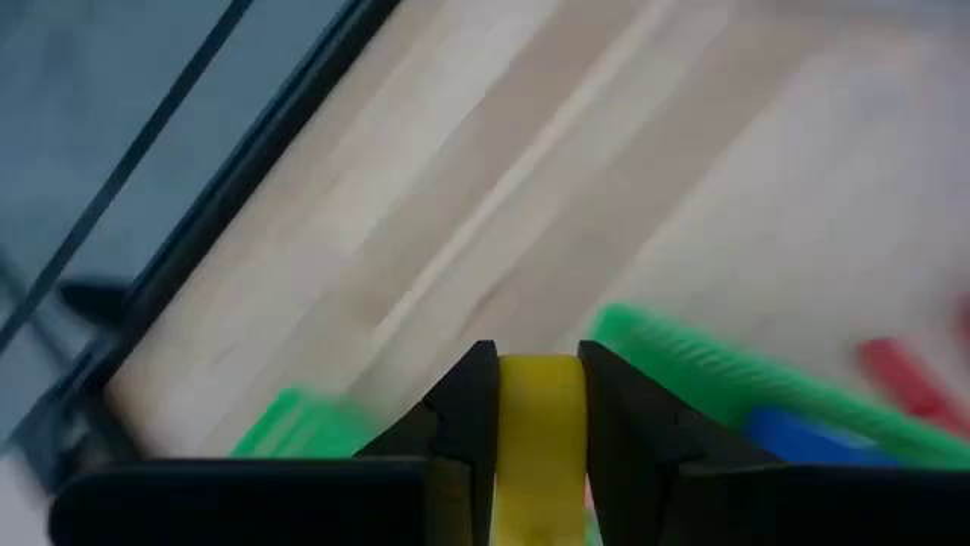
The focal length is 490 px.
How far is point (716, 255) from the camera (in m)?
0.270
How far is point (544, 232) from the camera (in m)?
0.297
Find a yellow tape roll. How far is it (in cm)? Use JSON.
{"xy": [540, 433], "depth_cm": 8.6}
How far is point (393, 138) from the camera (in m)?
0.333
